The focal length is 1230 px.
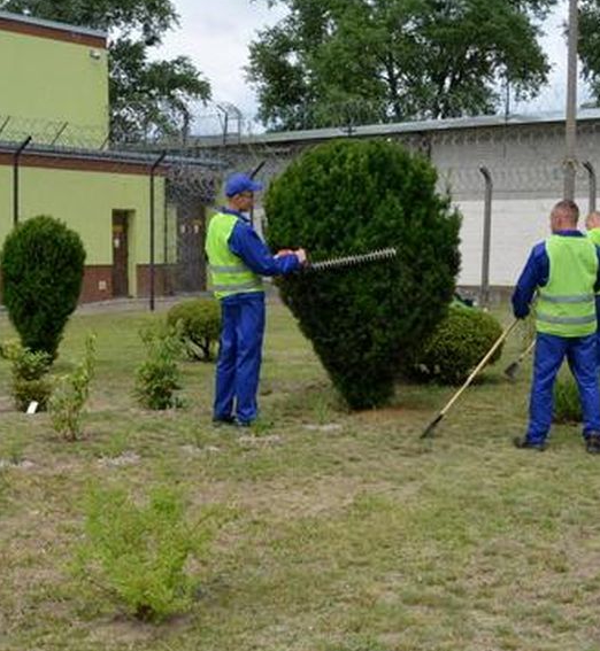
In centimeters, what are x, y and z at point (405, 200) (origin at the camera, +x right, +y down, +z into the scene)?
(81, -96, 943)

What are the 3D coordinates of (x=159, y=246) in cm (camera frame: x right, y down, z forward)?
(-369, -208, 3216)

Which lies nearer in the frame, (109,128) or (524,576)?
(524,576)

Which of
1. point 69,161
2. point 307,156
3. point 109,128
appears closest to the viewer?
point 307,156

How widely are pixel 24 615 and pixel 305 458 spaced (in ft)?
10.9

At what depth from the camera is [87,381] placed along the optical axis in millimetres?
8749

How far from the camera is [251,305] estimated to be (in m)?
9.17

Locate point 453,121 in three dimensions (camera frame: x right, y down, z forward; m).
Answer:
(3.81, -5.08, 30.54)

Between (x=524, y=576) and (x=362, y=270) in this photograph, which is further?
(x=362, y=270)

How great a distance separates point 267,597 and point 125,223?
2703cm

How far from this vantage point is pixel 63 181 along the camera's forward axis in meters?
28.6

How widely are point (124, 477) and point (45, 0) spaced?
134ft

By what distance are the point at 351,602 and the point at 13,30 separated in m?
29.4

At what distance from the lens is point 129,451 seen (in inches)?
317

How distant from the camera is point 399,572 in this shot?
5.32 meters

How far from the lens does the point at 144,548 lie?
4857mm

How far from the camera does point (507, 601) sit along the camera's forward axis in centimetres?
493

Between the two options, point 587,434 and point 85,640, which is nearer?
point 85,640

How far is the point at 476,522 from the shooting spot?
242 inches

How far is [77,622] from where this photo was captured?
15.4 feet

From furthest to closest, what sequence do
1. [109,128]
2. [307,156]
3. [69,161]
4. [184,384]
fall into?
[109,128]
[69,161]
[184,384]
[307,156]

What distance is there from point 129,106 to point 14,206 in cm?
1951

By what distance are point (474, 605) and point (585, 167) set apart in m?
22.7
